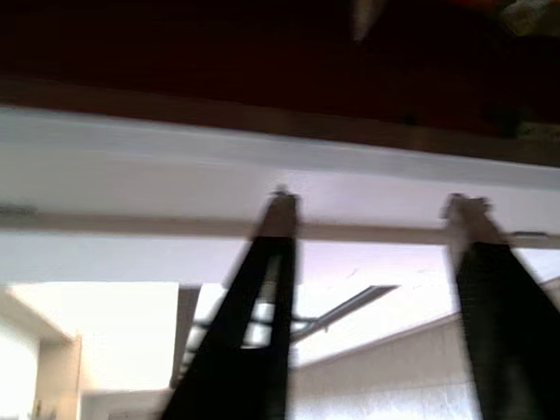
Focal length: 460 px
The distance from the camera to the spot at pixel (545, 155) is 0.300 m.
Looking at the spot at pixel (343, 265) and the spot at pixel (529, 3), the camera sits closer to the spot at pixel (529, 3).
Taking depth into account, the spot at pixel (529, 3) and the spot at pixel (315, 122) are 0.139 m apart.
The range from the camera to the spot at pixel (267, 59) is 0.319 m.
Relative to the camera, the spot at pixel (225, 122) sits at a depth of 0.252 m.
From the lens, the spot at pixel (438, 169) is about 0.290 m away.
